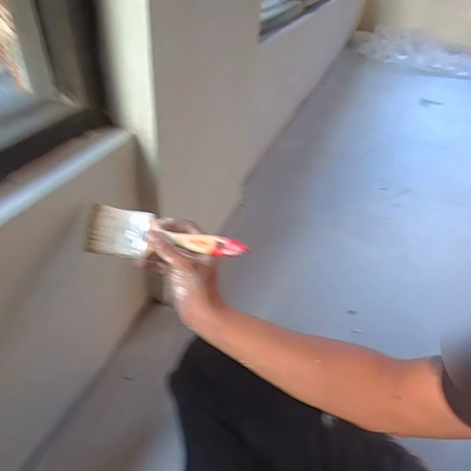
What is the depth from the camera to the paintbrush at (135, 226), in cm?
46.2
